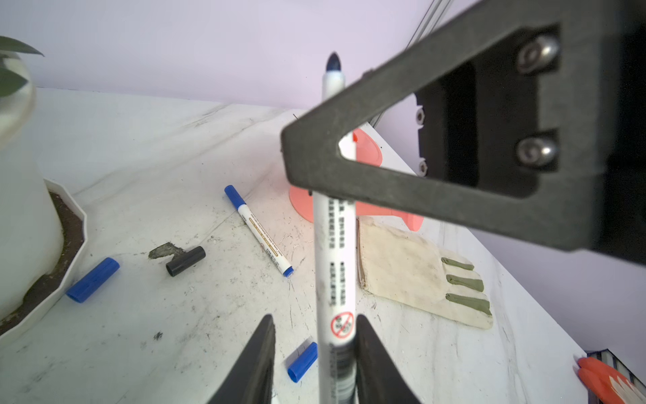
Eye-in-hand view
By how much, and which way, is the blue pen cap at x=236, y=199 off to the side of the gripper in centimeters?
Answer: Left 10.2 centimetres
The distance from the gripper fingertips to the white pen at x=267, y=244 is what in centimeters?
Answer: 18.9 centimetres
Give me the range from the camera to the blue pen cap at x=236, y=199. Report lengths in centimeters.
Answer: 29.9 centimetres
